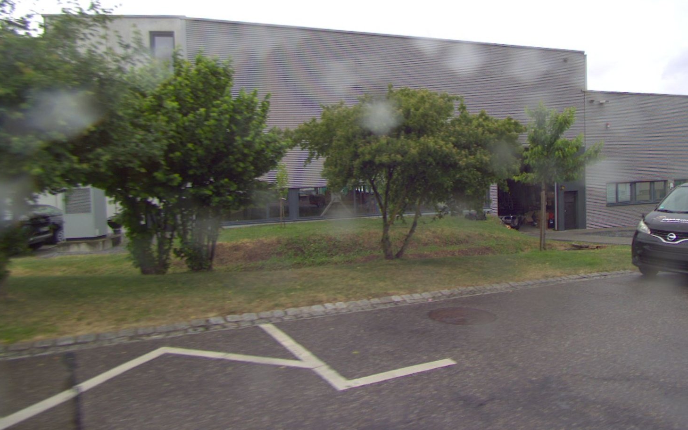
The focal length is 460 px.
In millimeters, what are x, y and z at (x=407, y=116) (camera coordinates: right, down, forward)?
(1114, -1645, 7957)

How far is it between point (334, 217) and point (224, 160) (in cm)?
1138

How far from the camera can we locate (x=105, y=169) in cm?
618

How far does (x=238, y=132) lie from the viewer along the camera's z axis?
813 centimetres

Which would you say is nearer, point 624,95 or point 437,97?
point 437,97

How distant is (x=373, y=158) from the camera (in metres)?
7.64

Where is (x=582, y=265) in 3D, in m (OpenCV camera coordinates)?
(4.72, 0.96, 8.83)

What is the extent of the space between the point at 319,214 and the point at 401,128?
43.4 feet

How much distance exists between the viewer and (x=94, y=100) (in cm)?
593

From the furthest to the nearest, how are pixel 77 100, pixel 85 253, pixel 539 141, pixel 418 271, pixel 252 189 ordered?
pixel 85 253 > pixel 539 141 > pixel 252 189 > pixel 418 271 > pixel 77 100

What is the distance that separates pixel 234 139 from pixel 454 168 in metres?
3.71

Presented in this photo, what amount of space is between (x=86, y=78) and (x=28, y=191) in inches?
65.3

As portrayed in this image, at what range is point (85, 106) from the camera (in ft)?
19.5

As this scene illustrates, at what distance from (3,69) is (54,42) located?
60 cm

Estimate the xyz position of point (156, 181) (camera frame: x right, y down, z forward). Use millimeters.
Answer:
(-2978, -522, 7777)

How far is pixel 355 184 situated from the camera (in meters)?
8.76

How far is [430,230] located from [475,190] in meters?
6.97

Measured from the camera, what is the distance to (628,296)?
297 inches

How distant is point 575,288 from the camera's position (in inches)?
262

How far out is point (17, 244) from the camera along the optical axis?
624cm

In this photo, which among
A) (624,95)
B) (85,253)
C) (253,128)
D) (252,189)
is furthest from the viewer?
(624,95)

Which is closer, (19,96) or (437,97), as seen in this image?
(19,96)

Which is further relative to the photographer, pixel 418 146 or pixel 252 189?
pixel 252 189
